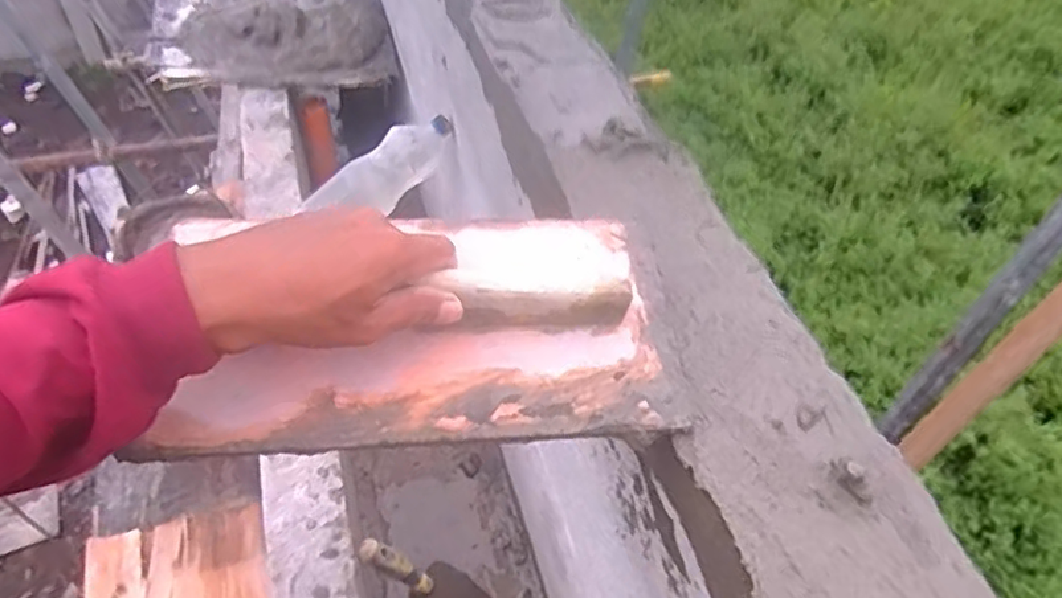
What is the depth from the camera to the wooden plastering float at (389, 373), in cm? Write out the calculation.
Opposite edges: (118, 454), (682, 415)
Physical size across the view: about 35.5 cm
Size in pixels = sqrt((682 - 118)^2 + (454 - 415)^2) = 565 px
Focal length: about 770 px
Distance from the camera = focal length * physical size / size in pixels = 770 * 35.5 / 565 = 48.4 cm
